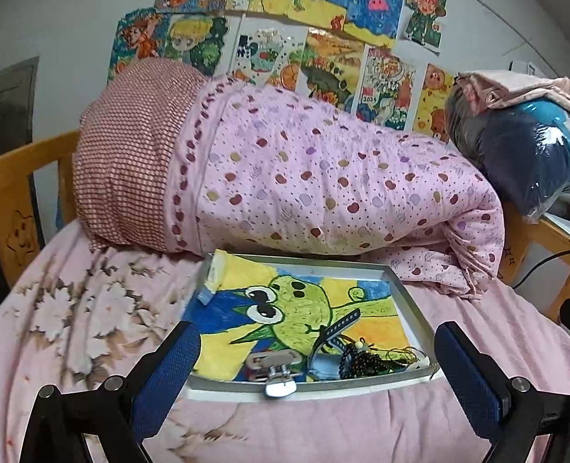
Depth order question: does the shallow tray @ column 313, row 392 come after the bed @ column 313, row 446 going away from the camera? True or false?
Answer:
true
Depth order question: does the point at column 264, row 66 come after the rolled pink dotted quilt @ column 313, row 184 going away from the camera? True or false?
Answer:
true
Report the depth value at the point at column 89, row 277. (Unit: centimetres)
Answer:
about 38.1 cm
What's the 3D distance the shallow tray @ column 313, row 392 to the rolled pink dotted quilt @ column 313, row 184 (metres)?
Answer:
about 0.313 m
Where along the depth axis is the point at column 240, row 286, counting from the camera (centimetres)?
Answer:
about 45.9 cm
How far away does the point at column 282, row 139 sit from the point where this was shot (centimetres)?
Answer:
about 47.9 cm
